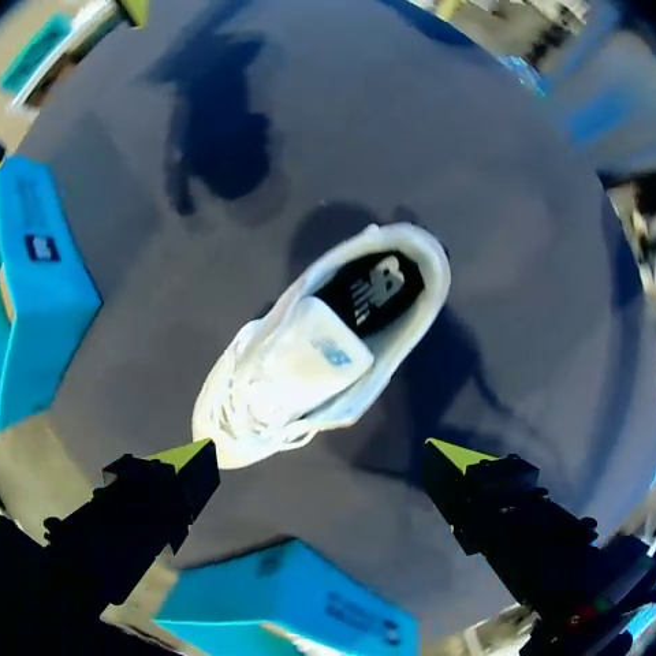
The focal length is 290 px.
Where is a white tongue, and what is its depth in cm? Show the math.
Location: (316, 358)
Edges: (273, 343), (327, 399)
Apparent span = sqrt((327 - 273)^2 + (399 - 343)^2) = 78 px
Real span: about 5.3 cm
Depth = focal length * real span / apparent span = 290 * 5.3 / 78 = 19.7 cm
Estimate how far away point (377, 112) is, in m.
0.241
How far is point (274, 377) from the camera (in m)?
0.192
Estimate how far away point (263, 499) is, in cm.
31.7
